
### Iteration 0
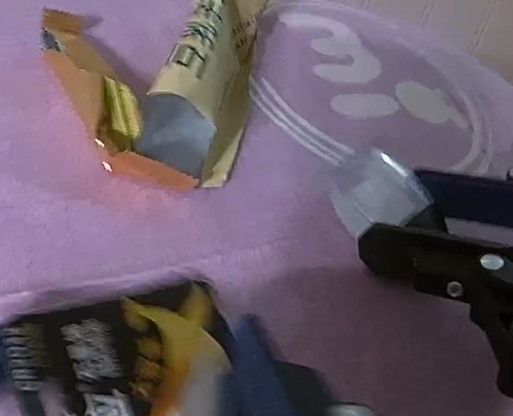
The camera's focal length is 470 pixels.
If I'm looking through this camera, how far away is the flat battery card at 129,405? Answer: 11.0 cm

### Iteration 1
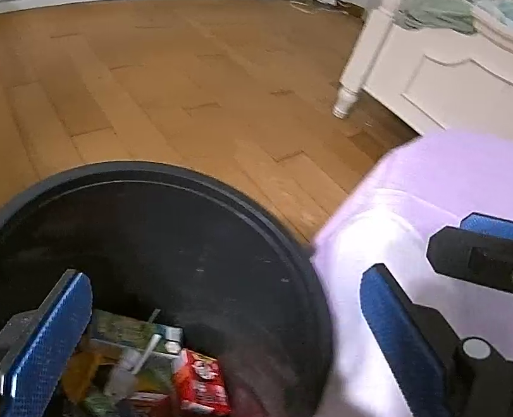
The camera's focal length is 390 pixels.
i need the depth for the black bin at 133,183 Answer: 33.8 cm

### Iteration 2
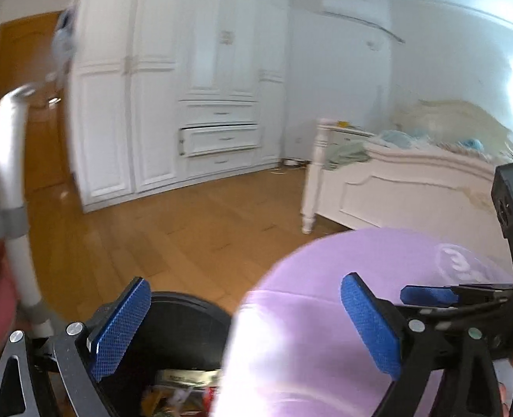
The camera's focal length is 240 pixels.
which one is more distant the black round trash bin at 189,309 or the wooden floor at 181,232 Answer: the wooden floor
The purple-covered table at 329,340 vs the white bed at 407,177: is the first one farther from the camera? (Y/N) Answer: N
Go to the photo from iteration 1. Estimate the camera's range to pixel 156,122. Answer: 108.1 cm
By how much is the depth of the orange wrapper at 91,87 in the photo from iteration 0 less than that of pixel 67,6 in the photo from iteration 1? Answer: 128.9 cm
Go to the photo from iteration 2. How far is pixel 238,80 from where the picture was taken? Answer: 205.4 cm
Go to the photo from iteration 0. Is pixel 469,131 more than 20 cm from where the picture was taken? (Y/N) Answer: Y
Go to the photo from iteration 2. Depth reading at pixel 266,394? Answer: 14.4 cm
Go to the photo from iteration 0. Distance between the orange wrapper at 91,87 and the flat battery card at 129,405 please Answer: 11.5 cm
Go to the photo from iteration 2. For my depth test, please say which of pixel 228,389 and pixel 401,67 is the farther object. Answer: pixel 401,67
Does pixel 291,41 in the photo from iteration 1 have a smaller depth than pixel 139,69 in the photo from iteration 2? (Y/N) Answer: N
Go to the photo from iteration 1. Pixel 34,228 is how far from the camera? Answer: 28.0 cm
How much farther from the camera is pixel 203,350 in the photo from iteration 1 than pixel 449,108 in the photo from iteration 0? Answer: 20.3 cm
